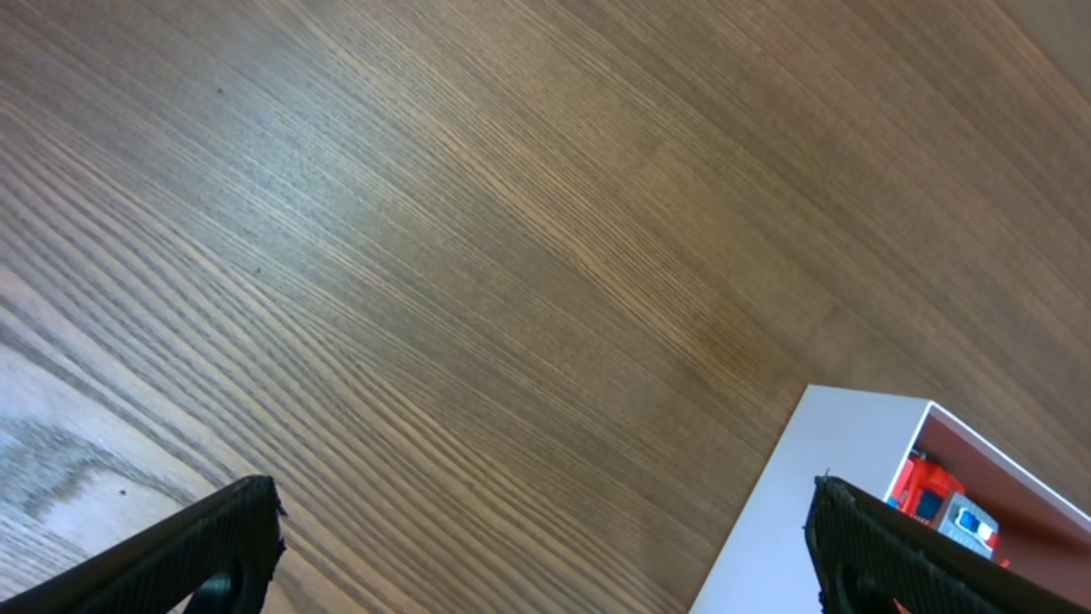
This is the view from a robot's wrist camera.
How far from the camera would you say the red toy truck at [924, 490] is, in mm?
About 306 mm.
